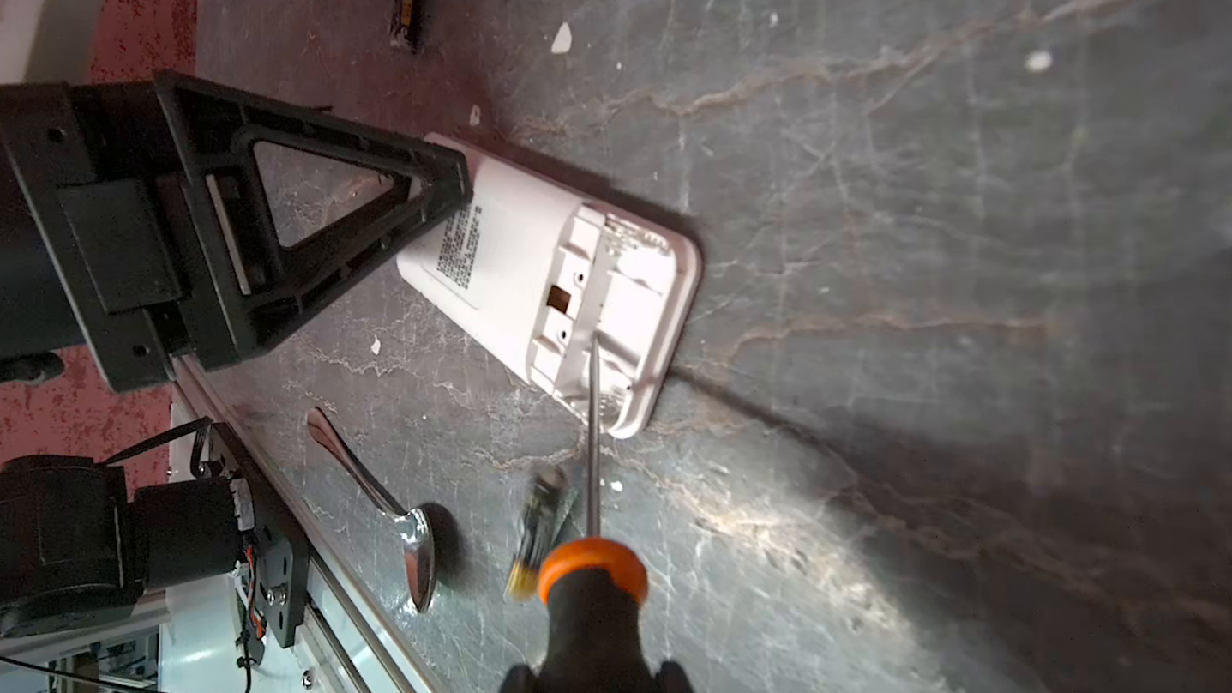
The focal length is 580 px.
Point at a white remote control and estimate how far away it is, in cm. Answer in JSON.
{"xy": [548, 271], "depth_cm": 15.9}
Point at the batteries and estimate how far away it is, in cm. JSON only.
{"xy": [538, 527], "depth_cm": 19.0}
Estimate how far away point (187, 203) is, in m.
0.13
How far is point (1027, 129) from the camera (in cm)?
9.8
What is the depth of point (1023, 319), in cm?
10.0
